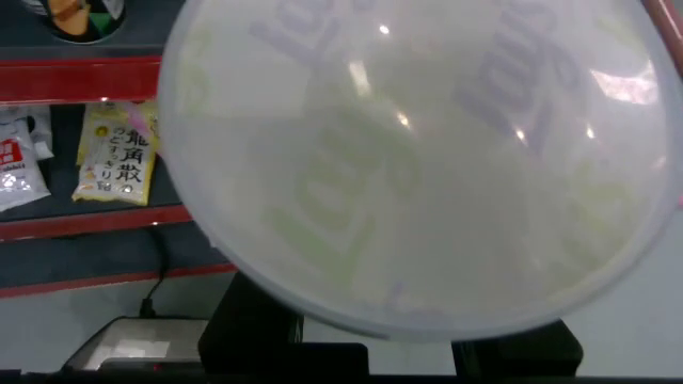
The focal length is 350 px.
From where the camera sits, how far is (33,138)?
656 millimetres

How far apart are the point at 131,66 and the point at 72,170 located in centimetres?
50.9

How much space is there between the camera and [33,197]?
2.115 feet

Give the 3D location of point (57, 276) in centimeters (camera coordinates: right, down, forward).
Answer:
(-80.5, 23.8, 98.9)

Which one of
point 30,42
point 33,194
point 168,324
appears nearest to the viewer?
point 30,42

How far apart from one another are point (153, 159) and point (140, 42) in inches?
17.34

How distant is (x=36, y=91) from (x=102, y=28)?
3.25 inches

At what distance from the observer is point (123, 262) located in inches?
39.96

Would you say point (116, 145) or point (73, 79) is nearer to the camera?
point (73, 79)

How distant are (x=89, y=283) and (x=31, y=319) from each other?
0.198m

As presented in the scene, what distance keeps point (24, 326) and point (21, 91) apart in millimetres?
1072

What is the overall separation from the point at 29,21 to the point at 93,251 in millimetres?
908

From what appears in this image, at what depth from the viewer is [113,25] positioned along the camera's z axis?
0.972 feet

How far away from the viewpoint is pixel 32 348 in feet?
3.290

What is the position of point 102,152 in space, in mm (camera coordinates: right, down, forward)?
(-456, -81, 669)

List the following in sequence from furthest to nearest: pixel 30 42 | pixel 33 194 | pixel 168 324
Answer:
pixel 168 324 → pixel 33 194 → pixel 30 42

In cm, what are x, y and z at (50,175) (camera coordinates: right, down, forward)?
(-55.7, -3.5, 66.8)

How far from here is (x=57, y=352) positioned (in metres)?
1.006

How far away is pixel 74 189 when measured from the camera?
665 mm

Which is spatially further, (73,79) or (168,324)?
(168,324)

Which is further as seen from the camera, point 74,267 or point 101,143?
point 74,267

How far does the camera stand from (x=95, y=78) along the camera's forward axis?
30.4 cm

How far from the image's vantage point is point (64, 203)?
657 millimetres
